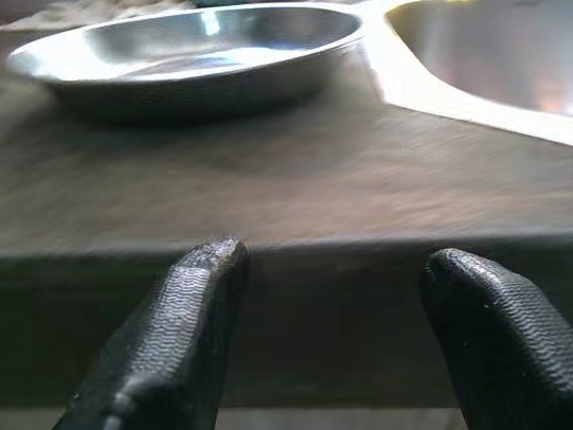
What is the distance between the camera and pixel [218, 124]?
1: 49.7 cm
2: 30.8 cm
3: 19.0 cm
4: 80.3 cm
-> 3
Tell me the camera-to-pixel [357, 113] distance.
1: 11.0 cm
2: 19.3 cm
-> 2
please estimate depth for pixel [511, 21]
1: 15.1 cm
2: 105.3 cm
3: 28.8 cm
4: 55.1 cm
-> 4
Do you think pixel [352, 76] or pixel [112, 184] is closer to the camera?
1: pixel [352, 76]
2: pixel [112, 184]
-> 2
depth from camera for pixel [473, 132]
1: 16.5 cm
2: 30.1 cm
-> 1
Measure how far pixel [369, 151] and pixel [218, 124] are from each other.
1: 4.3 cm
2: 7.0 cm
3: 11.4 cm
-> 2
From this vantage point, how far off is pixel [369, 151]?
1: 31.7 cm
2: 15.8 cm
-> 2
